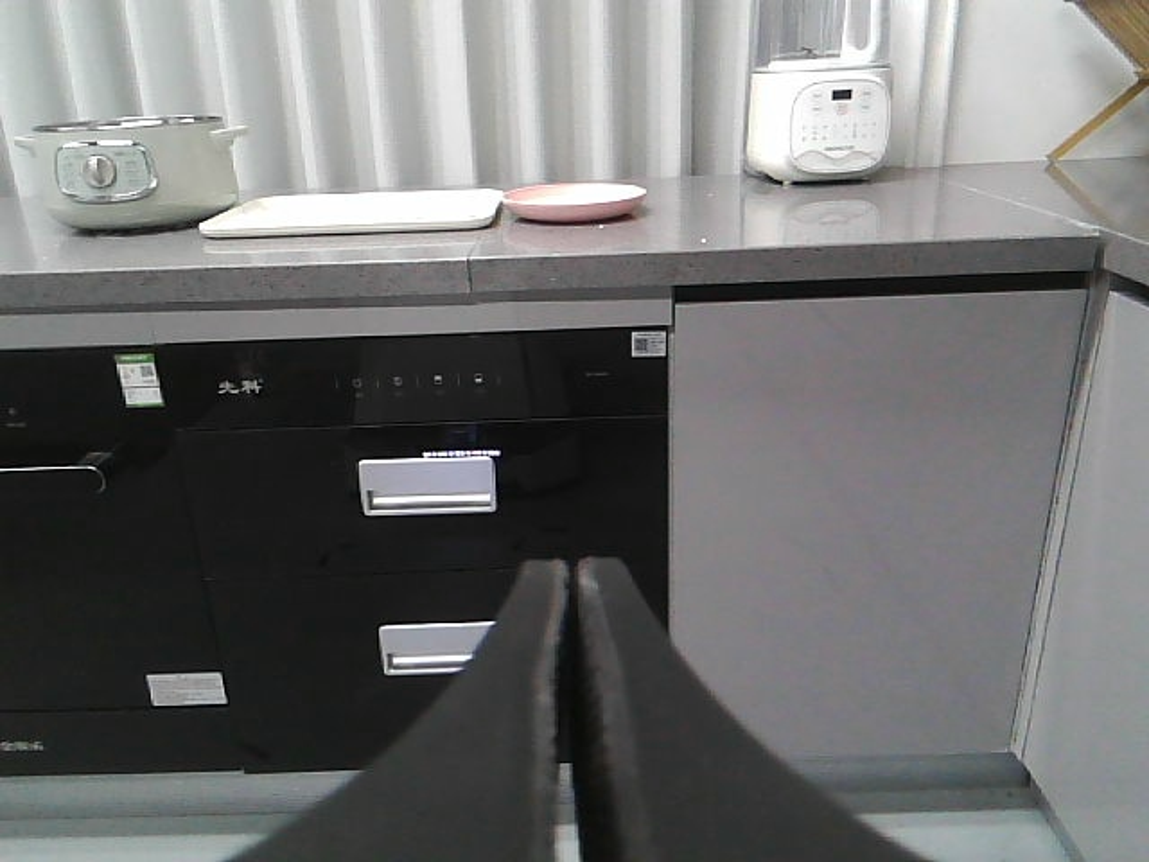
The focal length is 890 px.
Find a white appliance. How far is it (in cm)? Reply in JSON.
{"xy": [819, 79], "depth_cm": 130.3}
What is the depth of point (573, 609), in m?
0.101
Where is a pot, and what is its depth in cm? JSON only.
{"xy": [126, 171], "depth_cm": 112.5}
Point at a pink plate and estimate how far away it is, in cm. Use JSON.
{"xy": [532, 207], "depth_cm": 113.1}
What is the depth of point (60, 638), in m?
1.161
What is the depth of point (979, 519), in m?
1.095
